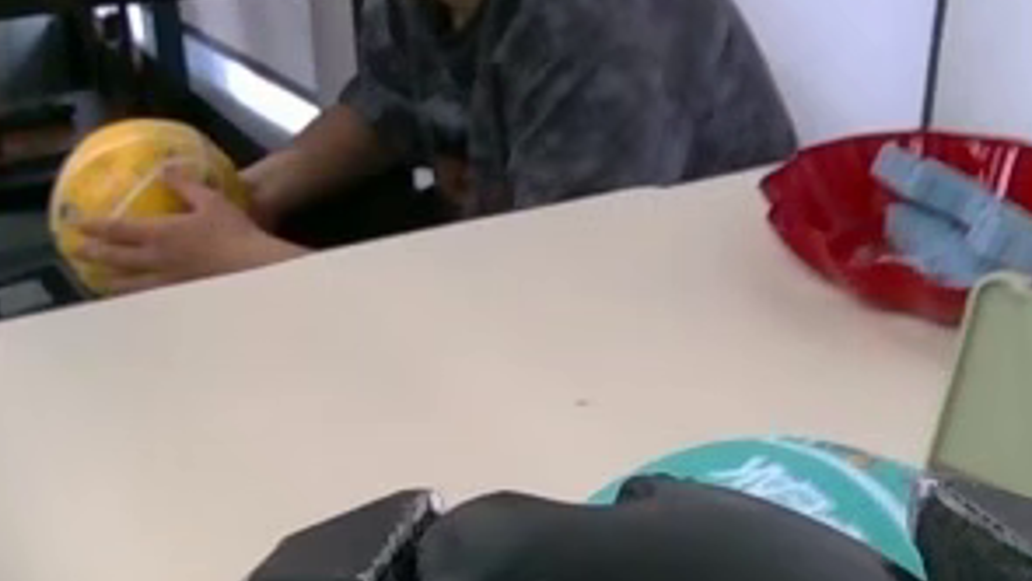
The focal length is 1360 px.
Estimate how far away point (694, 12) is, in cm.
119.9
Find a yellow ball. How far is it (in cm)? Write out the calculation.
Pixel: (106, 176)
Edge pixels: (54, 238), (208, 142)
Size in pixels = √((208 - 54)² + (238 - 142)²) = 181 px
Real size ≈ 17.4 cm
Depth = focal length · real size / size in pixels = 1360 · 17.4 / 181 = 130.7 cm
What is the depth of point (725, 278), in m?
0.854
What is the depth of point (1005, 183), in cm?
90.6
